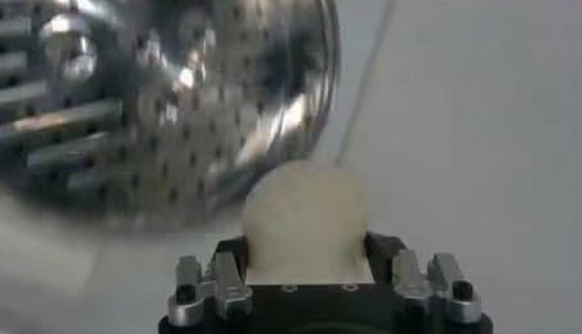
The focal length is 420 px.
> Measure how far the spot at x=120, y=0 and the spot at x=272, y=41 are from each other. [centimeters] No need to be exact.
~13cm
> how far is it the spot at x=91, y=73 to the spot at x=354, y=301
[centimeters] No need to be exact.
Estimated: 26cm.
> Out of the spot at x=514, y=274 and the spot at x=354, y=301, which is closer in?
Looks like the spot at x=354, y=301.
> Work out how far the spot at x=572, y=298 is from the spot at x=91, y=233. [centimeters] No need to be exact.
approx 80cm
